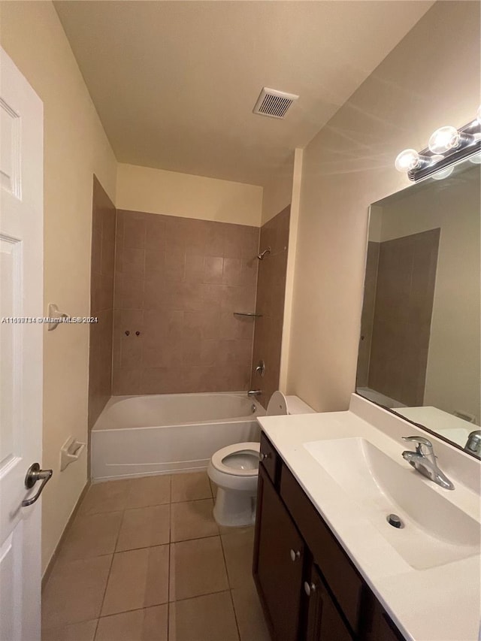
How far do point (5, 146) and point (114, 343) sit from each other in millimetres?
2215

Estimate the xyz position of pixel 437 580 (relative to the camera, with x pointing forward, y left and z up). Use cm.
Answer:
(54, -39, -52)

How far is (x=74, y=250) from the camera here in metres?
1.54

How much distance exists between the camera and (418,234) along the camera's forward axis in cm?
114

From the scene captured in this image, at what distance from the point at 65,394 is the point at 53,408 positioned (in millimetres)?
149

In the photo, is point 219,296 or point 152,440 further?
point 219,296

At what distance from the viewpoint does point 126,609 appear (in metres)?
1.23

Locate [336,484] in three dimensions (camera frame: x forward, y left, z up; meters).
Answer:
(0.83, -0.29, -0.50)

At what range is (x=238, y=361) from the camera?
299cm

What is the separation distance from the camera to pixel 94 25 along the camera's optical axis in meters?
1.19

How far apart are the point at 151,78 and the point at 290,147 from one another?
1038 millimetres

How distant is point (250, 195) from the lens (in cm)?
285

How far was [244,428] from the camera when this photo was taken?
237 cm

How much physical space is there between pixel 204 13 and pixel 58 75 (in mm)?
701

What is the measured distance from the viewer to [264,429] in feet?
3.78

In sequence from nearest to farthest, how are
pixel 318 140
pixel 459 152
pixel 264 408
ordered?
pixel 459 152 → pixel 318 140 → pixel 264 408

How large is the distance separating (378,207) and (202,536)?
208 centimetres

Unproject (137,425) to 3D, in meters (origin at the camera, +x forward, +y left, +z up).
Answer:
(2.46, 0.93, -0.95)

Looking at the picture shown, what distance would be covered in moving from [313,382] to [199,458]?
121 cm

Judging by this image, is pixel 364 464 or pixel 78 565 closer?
pixel 364 464

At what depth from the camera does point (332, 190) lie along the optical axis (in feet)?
5.51

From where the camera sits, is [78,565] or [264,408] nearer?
[78,565]

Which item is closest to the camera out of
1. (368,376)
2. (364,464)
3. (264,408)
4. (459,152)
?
(459,152)
